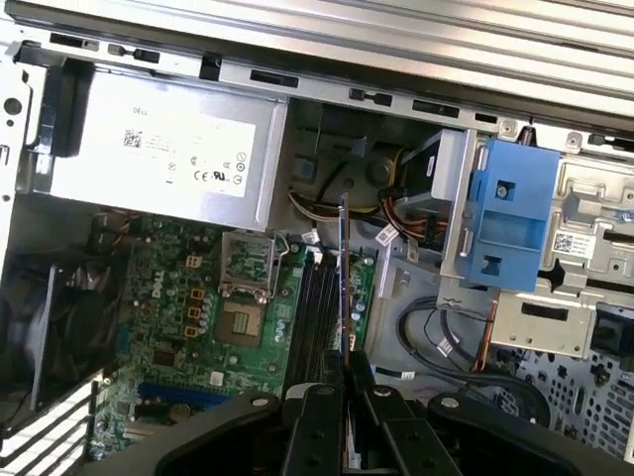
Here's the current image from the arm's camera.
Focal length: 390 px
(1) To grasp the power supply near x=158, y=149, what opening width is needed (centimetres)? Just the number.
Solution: 7
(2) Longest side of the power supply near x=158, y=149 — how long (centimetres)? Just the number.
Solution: 11
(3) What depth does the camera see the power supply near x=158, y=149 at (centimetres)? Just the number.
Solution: 23
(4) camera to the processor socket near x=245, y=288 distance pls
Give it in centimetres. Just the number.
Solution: 37
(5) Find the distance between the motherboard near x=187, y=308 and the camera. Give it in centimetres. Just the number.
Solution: 37
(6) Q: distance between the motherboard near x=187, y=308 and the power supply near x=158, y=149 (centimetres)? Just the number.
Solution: 19
